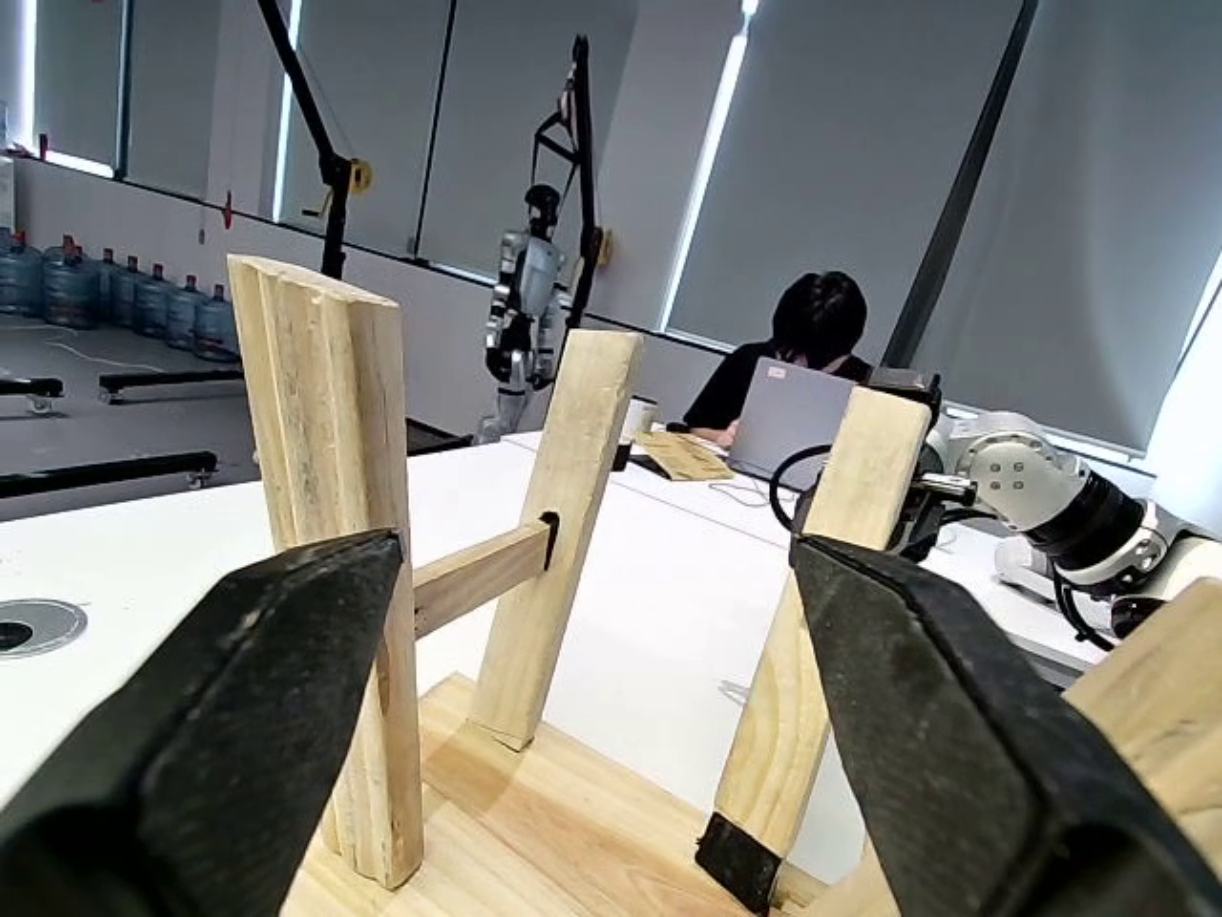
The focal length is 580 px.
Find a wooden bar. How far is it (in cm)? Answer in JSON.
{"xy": [583, 425], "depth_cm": 27.6}
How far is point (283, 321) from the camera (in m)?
0.140
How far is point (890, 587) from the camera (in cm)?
7.1
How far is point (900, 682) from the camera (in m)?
0.066
